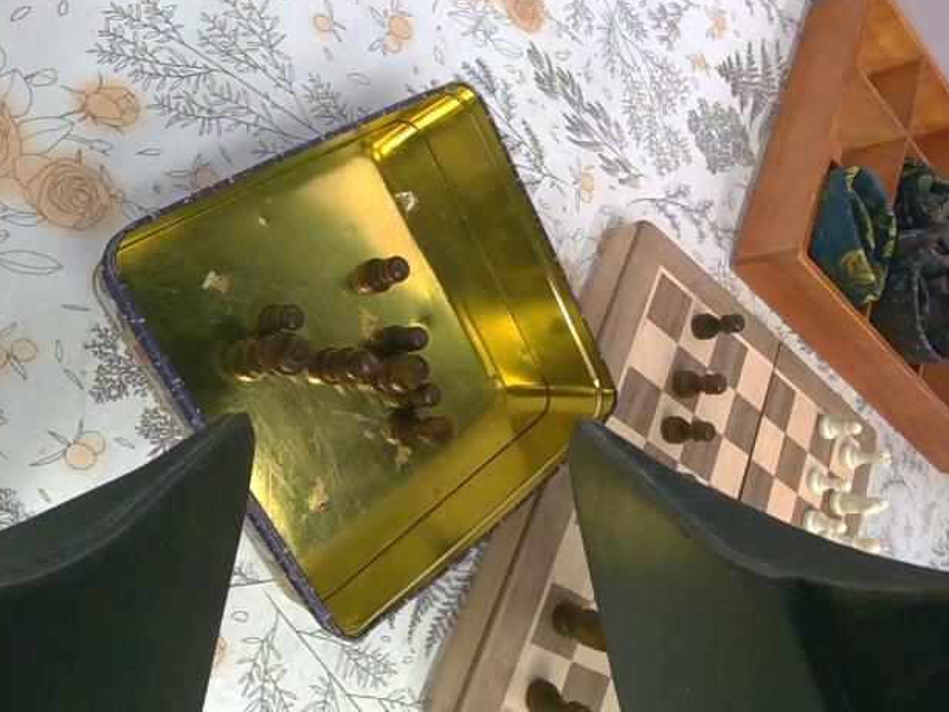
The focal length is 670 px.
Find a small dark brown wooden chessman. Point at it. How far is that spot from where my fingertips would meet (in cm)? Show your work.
Where the fingertips would meet: pixel (413, 431), depth ≈ 14.9 cm
Small dark brown wooden chessman: pixel (709, 324), depth ≈ 38.7 cm
Ahead = object depth - fingertip depth = 38.7 - 14.9 = 23.8 cm
Right of the fingertips ≈ 16.9 cm
Down from the fingertips ≈ -3.2 cm
Total distance = √(ahead² + right² + down²) = √(23.8² + 16.9² + (-3.2)²) = 29.4 cm
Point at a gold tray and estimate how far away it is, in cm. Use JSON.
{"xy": [372, 509], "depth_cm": 30.0}
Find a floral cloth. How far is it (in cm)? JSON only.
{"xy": [852, 242], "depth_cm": 41.1}
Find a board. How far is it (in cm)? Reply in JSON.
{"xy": [650, 289], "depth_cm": 37.7}
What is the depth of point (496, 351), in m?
0.339
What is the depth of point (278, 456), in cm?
28.0
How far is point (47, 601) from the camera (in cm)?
6.7
